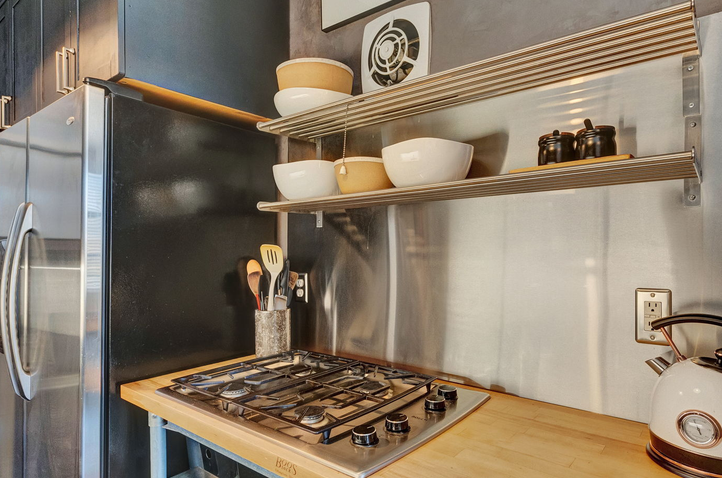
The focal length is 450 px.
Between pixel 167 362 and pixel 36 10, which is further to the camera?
pixel 36 10

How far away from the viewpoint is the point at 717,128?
94 cm

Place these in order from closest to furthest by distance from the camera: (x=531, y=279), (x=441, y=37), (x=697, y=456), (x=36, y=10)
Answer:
(x=697, y=456)
(x=531, y=279)
(x=441, y=37)
(x=36, y=10)

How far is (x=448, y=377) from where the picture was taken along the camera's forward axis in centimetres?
135

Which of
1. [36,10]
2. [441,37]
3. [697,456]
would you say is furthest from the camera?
[36,10]

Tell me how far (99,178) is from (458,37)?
45.4 inches

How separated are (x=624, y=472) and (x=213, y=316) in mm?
1347

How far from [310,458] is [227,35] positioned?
1502 mm

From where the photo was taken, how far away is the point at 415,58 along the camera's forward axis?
1477 millimetres

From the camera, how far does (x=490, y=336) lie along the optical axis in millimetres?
1261

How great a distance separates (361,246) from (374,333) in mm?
303

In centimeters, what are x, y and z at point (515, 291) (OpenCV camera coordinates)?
(42, 15, 121)

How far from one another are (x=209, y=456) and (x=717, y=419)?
116 centimetres

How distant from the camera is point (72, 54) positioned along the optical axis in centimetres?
169

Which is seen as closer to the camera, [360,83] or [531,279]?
[531,279]

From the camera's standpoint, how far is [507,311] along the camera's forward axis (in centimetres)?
123

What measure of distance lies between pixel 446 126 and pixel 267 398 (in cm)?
93

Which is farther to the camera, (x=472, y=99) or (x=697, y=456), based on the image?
(x=472, y=99)

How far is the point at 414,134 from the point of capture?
1.47m

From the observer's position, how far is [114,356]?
1.39 meters

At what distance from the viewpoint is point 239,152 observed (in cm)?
178

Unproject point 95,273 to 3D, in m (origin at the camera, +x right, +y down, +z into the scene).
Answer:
(-0.77, 0.10, 1.37)

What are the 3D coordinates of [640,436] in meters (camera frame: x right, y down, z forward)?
(0.60, 0.42, 0.92)
